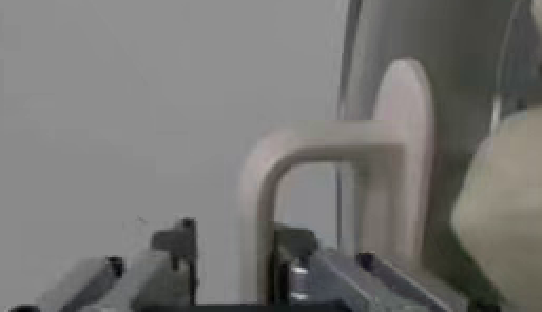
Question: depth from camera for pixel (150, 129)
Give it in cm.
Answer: 49.5 cm or so.

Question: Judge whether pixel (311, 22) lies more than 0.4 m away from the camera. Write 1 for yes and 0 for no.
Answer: 1

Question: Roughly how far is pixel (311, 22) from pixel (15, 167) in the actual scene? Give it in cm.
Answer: It comes to 23.7 cm.

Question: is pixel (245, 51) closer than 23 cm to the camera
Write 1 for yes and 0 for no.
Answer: 0

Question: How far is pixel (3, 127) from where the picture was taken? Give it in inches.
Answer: It's roughly 18.9 in from the lens.

